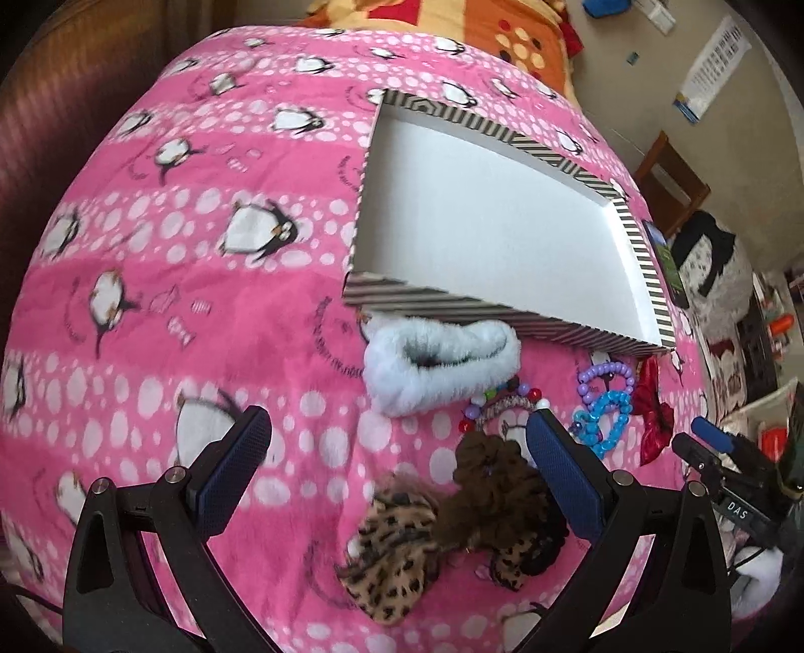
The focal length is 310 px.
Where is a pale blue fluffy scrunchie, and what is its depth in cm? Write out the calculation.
Location: (442, 371)
Edges: (440, 407), (443, 323)
Size in the image = √((443 - 440)² + (407 - 323)²) = 84 px
Real size ≈ 4.0 cm
Depth = focal length · real size / size in the image = 310 · 4.0 / 84 = 14.8 cm
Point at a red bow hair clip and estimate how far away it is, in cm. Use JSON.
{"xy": [653, 407], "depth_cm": 21.1}
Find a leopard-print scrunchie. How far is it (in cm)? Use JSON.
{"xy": [402, 547], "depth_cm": 12.8}
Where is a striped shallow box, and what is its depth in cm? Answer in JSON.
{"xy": [387, 294], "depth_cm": 16.8}
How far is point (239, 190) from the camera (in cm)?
18.9
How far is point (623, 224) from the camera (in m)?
0.309
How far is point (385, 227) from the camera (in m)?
0.211
